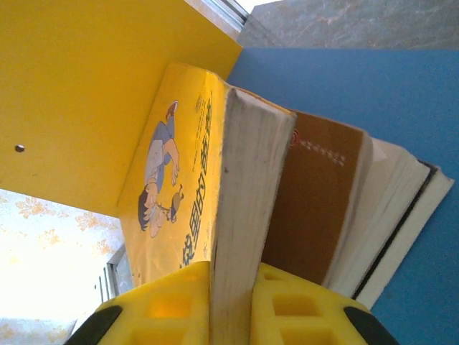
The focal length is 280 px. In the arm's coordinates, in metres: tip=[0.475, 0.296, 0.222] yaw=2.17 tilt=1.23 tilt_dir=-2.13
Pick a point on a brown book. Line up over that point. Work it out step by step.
Brown book: at (315, 194)
Going straight down, the gripper lands at: (324, 295)
Gap right in the image: about 0.029 m (measured parallel to the ground, though from here the point appears left of the landing spot)
Gap up in the image: about 0.024 m
Image right, in the arm's axes = (cos(yaw), sin(yaw)) = (cos(2.17), sin(2.17)) = (-0.564, 0.826)
Image up, in the arm's axes = (-sin(yaw), cos(yaw)) = (-0.826, -0.564)
Move = gap right * image right + gap up * image up = 0.029 * (-0.564, 0.826) + 0.024 * (-0.826, -0.564) = (-0.036, 0.010) m
Goal = tip + move = (0.475, 0.296) + (-0.036, 0.010) = (0.439, 0.306) m
Length of the move = sqrt((-0.036)^2 + 0.010^2) = 0.037 m
Already lined up (within 0.02 m)? 0.037 >= 0.02, so no
